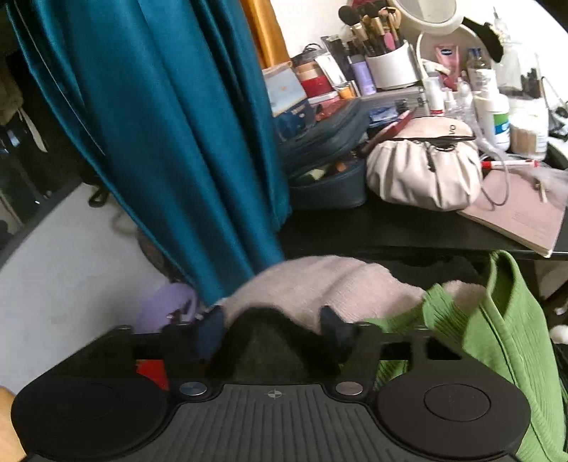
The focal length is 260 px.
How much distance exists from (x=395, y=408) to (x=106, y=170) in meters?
0.407

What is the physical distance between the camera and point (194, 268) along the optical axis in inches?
18.32

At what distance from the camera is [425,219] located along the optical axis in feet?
1.217

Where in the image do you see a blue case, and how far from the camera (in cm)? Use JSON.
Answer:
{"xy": [327, 153], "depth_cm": 42.4}

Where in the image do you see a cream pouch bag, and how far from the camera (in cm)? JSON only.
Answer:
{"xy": [422, 171], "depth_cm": 33.6}

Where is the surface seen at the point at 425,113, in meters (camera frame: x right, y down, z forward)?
(0.346, -0.308, 0.478)

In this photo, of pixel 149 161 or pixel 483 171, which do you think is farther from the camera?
pixel 483 171

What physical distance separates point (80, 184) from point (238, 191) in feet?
4.895

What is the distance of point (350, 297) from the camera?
0.203 meters

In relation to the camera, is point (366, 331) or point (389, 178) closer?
point (366, 331)

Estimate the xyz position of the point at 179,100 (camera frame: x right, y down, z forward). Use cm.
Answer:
(-11.8, -19.2, 29.4)

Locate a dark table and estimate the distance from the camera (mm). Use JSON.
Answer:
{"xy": [391, 231], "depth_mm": 392}

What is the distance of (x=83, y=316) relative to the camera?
1.410 metres

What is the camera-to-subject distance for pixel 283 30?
1.700ft

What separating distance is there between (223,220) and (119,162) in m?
0.179

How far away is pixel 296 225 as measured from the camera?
510 mm

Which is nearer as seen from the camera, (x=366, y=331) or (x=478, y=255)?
(x=366, y=331)

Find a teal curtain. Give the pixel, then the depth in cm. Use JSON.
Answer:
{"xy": [170, 135], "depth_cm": 29.9}

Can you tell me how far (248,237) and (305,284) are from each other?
22.2 centimetres

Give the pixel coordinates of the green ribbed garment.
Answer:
(504, 320)

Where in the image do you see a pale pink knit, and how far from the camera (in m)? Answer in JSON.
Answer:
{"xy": [320, 281], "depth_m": 0.237}

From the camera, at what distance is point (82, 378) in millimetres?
51

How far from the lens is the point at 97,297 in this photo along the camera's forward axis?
1494 millimetres
